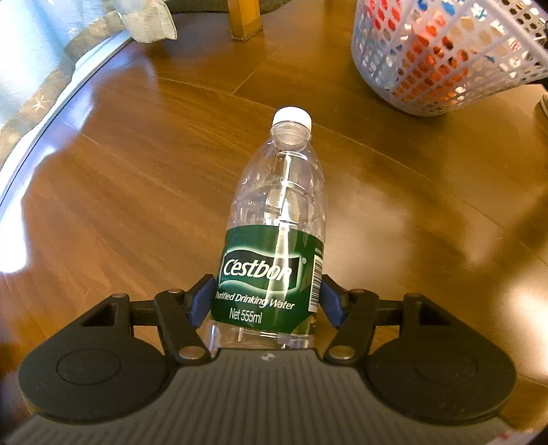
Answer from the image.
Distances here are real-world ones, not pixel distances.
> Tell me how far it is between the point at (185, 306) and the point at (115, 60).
about 57.0 cm
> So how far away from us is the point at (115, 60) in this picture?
about 39.1 cm
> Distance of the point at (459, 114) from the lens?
about 26.4 cm
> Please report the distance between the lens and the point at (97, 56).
about 40.6 cm
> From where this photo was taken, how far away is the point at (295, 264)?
about 12.0 cm
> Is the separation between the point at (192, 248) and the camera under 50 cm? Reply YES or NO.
YES
